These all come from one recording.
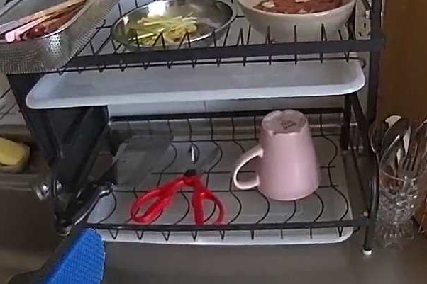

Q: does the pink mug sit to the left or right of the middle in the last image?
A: Right
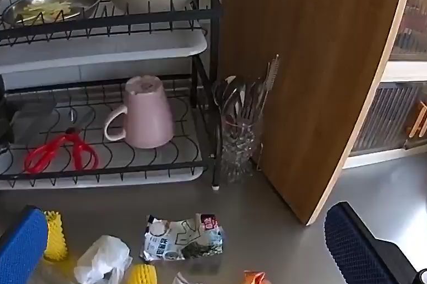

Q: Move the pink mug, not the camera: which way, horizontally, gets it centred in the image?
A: Right
